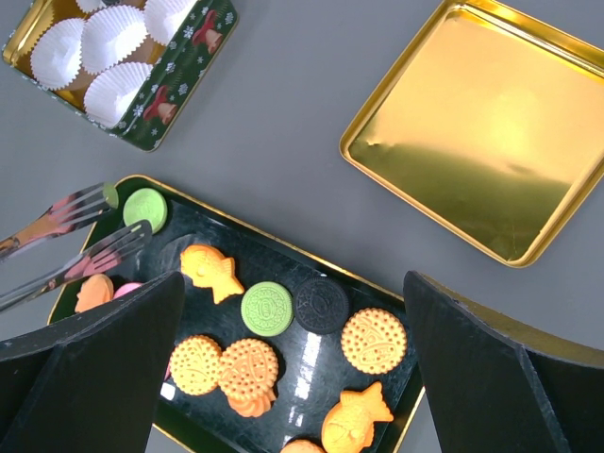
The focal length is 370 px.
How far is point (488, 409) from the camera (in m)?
0.084
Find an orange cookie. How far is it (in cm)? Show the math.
Pixel: (374, 339)
Edges: (342, 341), (406, 341)
Apparent span = 406 - 342 = 64 px
True span ≈ 4.8 cm
Distance from the camera = focal length · true span / apparent span = 370 · 4.8 / 64 = 27.8 cm
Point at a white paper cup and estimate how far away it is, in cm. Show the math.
Pixel: (111, 92)
Edges: (95, 120), (130, 62)
Apparent span = √((130 - 95)² + (120 - 62)²) = 68 px
True span ≈ 6.3 cm
Distance from the camera = focal length · true span / apparent span = 370 · 6.3 / 68 = 34.3 cm
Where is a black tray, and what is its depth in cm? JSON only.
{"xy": [315, 372], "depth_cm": 29.6}
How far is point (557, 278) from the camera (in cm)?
27.0
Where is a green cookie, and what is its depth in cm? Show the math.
Pixel: (267, 310)
Edges: (267, 281), (267, 336)
Apparent span = 336 - 281 = 55 px
True span ≈ 4.4 cm
Distance from the camera = focal length · true span / apparent span = 370 · 4.4 / 55 = 29.6 cm
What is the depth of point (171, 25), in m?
0.345
